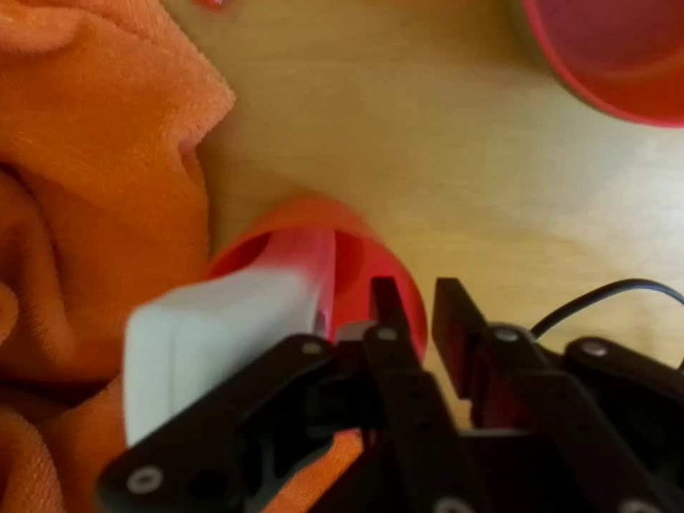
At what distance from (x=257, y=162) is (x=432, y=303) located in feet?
0.355

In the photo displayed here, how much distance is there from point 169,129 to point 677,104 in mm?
178

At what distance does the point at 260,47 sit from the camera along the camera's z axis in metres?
0.217

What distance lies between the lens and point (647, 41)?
0.215m

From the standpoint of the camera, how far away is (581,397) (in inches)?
3.86

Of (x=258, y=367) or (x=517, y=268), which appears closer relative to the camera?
(x=258, y=367)

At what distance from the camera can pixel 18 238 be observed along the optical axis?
203 mm

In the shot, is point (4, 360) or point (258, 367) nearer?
point (258, 367)

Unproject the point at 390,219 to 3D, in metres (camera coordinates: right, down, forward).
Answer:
(0.022, -0.017, 0.244)

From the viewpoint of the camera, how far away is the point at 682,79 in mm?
201

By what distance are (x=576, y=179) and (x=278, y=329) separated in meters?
0.168

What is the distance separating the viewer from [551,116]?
0.231m

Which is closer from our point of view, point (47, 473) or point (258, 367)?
point (258, 367)

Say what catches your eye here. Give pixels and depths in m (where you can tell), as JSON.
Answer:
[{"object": "orange cloth", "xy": [3, 229], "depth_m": 0.198}, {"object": "red bowl", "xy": [657, 44], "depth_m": 0.214}, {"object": "red cup", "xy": [368, 269]}]

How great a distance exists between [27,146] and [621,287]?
26.6 cm

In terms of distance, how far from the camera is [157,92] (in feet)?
0.639

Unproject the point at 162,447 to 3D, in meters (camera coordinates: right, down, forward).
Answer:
(-0.030, 0.032, 0.087)

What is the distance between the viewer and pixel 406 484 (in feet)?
0.239
